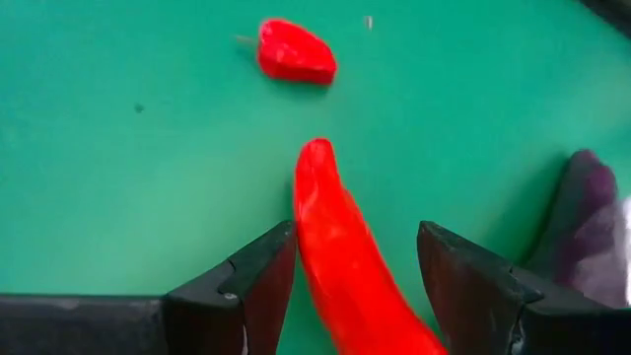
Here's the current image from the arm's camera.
If you cut the photo vertically between the long red pepper @ (340, 256) and the dark eggplant @ (587, 232), would the dark eggplant @ (587, 232) be on the right-hand piece? Answer: yes
If the photo is rotated 180 degrees, on which side of the dark eggplant @ (587, 232) does the long red pepper @ (340, 256) appear, right or left? Answer: right
To make 'the long red pepper @ (340, 256) is ___ the camera than the dark eggplant @ (587, 232)' true, which would you put in the blank, closer to or farther from? Answer: closer to
Stretching a string straight from the camera to each, which of the dark eggplant @ (587, 232) or the long red pepper @ (340, 256) needs less string? Answer: the long red pepper
